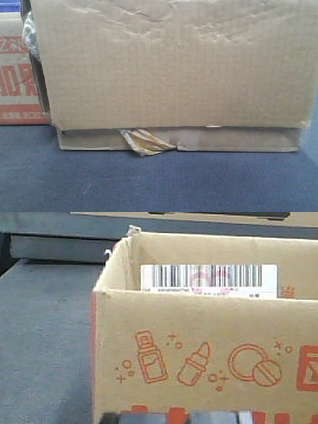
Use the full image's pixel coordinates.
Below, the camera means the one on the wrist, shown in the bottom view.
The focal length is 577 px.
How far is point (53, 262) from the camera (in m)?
0.93
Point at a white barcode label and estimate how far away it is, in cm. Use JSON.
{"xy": [209, 279], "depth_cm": 41.8}
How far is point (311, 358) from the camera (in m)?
0.27
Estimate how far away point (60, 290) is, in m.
0.78
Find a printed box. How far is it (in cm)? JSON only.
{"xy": [310, 381], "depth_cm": 27.0}
